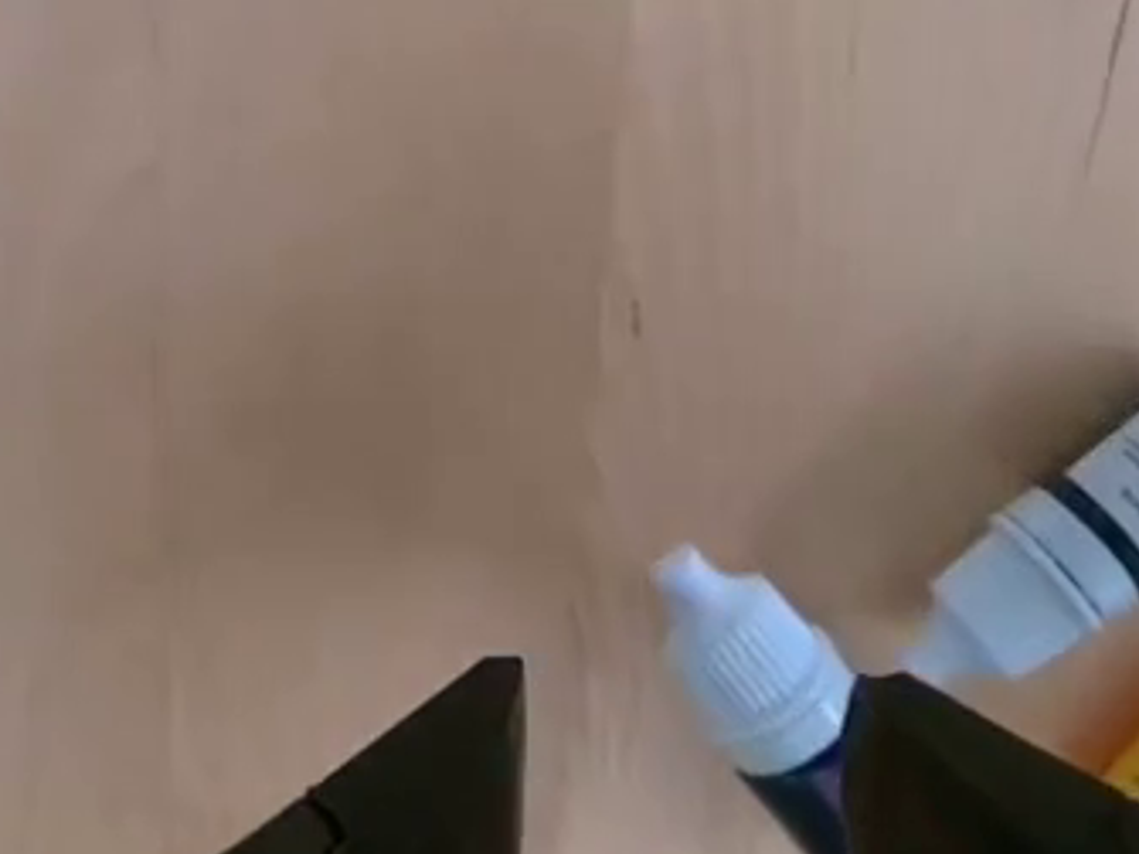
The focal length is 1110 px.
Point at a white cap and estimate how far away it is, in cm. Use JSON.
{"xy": [756, 661], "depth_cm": 12.4}
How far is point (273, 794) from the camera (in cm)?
13.6
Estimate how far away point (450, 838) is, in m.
0.07
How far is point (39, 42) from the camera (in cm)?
10.9
